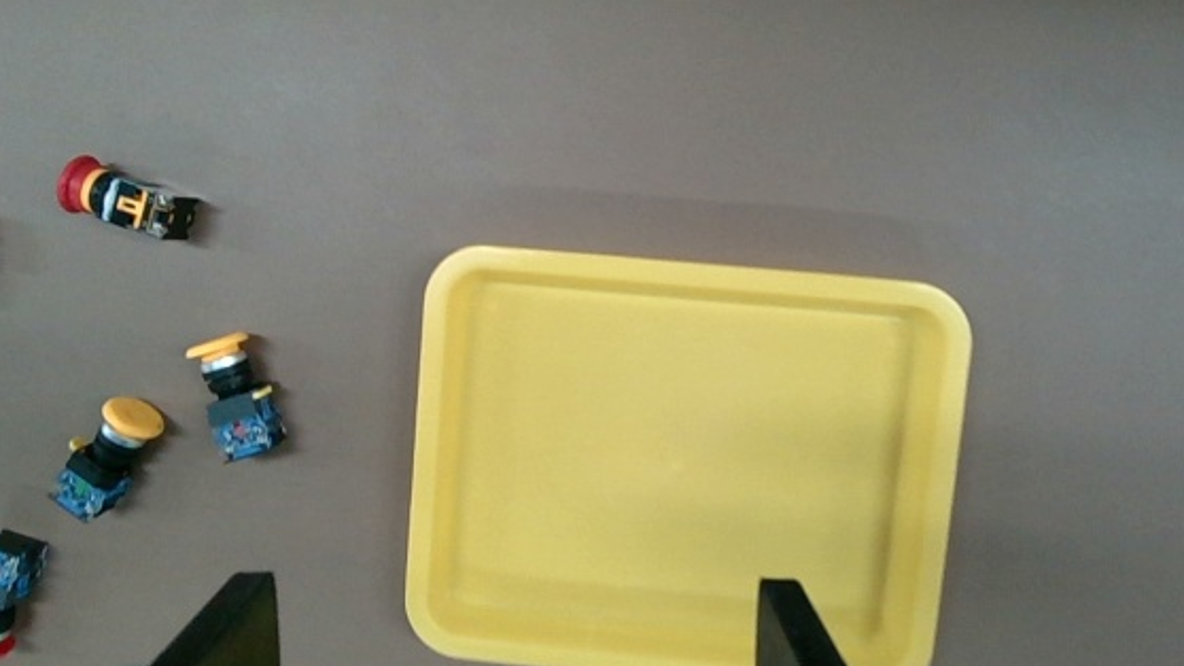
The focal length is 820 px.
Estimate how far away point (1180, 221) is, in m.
0.503
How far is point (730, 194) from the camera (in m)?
0.518
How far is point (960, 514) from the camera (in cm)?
52.5
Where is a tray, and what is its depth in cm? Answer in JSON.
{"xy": [686, 459], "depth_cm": 53.3}
